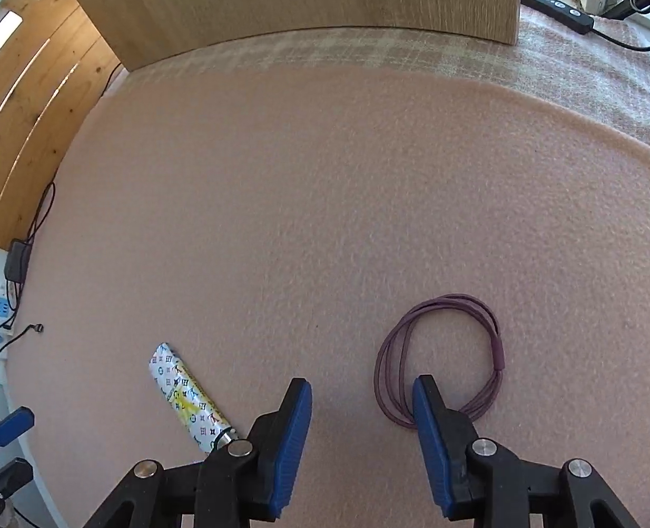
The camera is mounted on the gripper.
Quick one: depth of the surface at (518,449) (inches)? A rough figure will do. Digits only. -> 4
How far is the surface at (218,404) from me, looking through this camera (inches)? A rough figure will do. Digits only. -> 6
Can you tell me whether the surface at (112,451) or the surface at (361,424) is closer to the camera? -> surface at (361,424)
